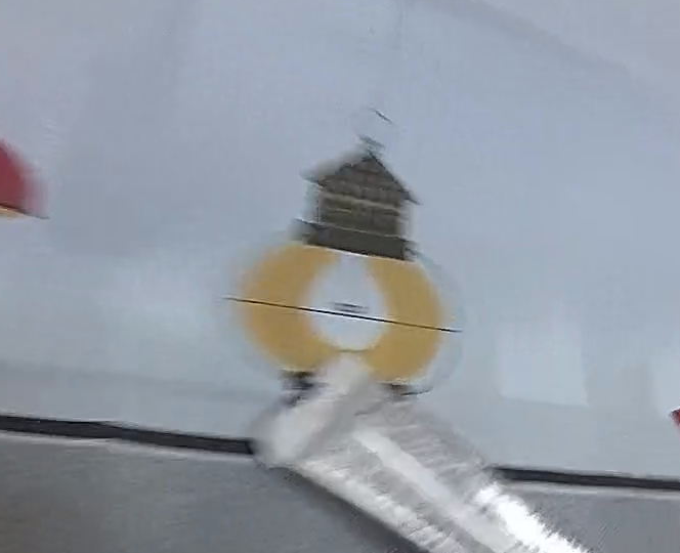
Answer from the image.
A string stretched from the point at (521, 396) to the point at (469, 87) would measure 10 centimeters.
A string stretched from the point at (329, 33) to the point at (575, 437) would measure 15 centimeters.
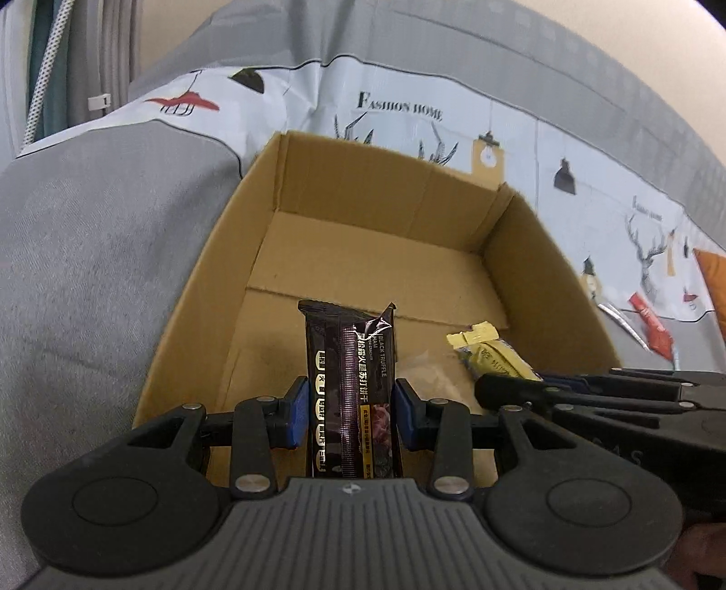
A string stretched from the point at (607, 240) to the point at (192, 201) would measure 68 centimeters.
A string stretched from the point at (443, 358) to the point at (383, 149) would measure 22 centimeters.
